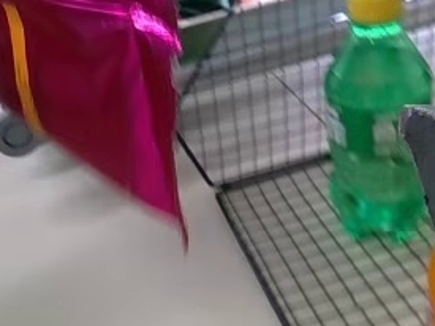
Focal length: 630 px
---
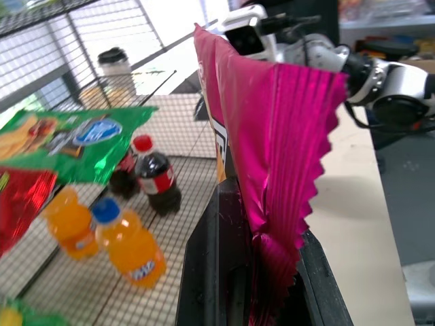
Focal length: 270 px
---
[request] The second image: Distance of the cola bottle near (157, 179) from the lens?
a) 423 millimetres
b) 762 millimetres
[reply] a
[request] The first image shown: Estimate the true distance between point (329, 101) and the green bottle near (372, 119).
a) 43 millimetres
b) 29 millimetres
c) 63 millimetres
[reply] b
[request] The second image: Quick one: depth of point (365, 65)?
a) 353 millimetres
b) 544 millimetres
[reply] a
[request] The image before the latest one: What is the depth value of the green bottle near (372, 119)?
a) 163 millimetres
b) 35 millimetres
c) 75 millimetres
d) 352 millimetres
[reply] d
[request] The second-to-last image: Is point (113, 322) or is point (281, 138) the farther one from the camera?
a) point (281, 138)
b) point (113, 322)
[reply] a
